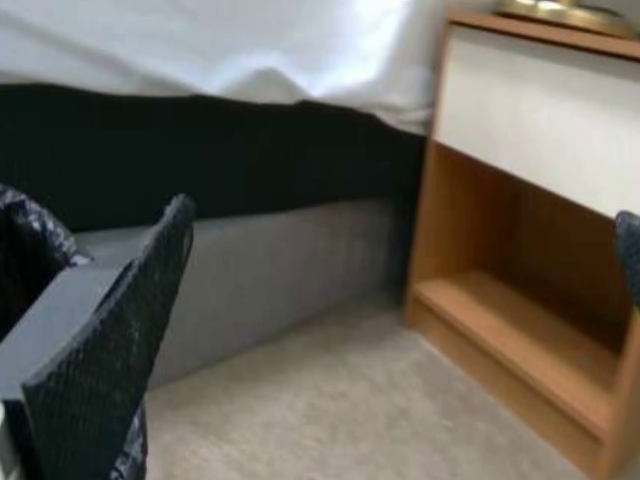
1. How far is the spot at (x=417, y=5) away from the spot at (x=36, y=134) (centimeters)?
roughly 49.9 cm
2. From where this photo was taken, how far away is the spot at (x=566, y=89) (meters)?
I'd estimate 0.600 m.
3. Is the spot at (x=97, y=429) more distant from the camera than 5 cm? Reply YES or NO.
YES
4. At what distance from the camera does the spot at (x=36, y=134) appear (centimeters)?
Roughly 53.7 cm from the viewpoint.
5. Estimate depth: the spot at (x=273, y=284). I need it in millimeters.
It's about 781 mm away.
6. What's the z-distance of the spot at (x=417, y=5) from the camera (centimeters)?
Maybe 70.4 cm.
